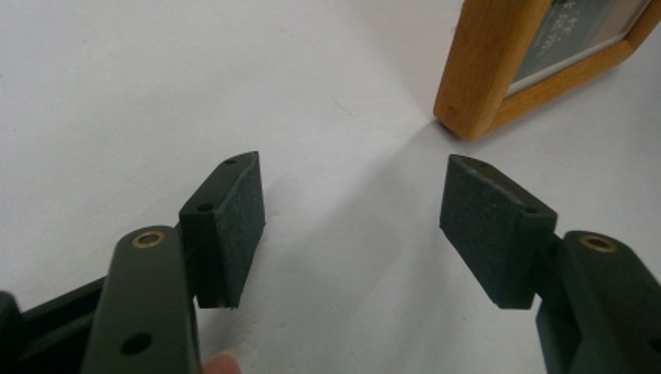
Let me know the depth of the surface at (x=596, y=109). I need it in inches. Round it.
roughly 6 in

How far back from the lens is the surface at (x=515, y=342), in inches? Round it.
roughly 4 in

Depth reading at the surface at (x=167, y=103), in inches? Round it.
roughly 5 in

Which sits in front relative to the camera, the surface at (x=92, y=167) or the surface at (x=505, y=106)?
the surface at (x=92, y=167)

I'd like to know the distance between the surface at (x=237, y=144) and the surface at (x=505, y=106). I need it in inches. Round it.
roughly 4 in

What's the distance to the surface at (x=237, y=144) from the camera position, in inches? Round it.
roughly 5 in

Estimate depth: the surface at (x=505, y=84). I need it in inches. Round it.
roughly 5 in

